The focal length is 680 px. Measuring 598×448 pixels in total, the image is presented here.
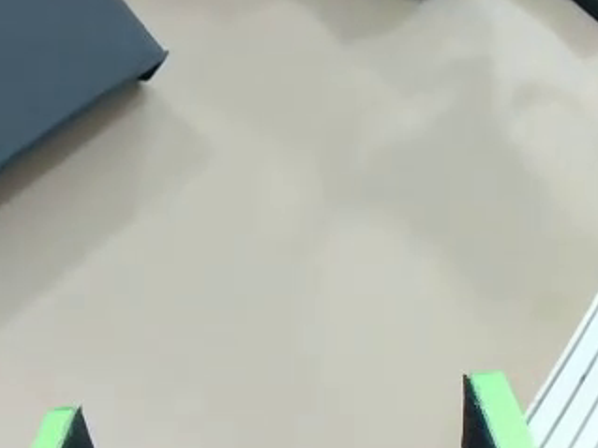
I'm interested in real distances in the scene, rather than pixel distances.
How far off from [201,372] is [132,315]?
61mm

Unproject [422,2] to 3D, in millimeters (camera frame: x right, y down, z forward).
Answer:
(129, -227, 670)

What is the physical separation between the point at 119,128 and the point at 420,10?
0.338m

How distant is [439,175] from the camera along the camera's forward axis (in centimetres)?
58.2

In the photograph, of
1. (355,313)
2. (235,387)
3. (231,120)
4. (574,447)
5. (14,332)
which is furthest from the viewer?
(574,447)

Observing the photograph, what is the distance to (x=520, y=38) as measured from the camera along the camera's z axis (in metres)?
0.693

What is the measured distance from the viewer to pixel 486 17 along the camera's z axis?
0.690m

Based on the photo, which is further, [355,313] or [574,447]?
[574,447]

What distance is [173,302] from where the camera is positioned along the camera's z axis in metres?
0.467

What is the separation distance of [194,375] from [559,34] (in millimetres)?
558

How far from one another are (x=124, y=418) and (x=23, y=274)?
12.1 centimetres

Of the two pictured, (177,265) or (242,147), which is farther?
(242,147)

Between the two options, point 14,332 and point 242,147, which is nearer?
point 14,332

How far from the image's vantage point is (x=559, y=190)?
2.035 ft

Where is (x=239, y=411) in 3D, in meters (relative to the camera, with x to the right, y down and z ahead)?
(-0.040, 0.127, 0.449)

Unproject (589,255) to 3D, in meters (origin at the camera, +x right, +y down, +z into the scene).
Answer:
(0.272, 0.030, 0.599)

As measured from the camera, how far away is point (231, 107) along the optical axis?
1.794ft

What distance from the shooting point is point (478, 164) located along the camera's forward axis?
60.1 cm

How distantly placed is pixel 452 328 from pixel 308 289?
0.122 m

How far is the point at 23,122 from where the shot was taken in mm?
417

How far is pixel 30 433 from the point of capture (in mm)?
401

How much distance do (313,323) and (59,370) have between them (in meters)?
0.184

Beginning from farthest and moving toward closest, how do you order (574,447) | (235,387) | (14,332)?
(574,447) → (235,387) → (14,332)
